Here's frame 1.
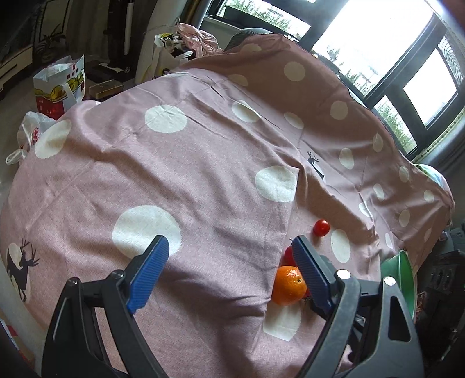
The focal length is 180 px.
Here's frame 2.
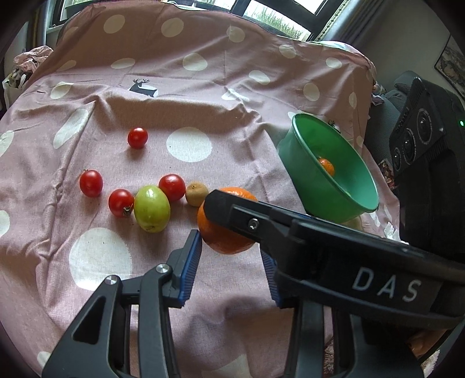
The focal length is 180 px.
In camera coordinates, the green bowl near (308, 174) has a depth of 20.2 cm.
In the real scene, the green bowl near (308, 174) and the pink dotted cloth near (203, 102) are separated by 18.9 cm, point to point.
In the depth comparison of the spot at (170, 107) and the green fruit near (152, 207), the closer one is the green fruit near (152, 207).
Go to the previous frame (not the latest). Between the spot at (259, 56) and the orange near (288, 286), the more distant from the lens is the spot at (259, 56).
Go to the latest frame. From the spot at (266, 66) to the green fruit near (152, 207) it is 54.2 cm.
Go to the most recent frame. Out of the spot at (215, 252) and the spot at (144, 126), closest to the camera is the spot at (215, 252).
